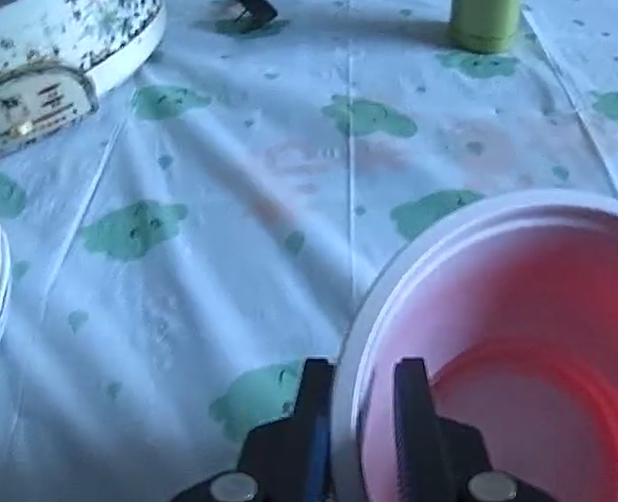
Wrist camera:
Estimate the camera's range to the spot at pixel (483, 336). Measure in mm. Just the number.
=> 156
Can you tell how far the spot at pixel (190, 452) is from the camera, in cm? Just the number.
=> 24.0
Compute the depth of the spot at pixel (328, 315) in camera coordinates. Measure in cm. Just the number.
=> 28.6
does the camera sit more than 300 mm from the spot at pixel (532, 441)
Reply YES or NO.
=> NO
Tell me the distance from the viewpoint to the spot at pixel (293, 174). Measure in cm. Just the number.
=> 35.6
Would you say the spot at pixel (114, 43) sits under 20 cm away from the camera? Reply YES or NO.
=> NO
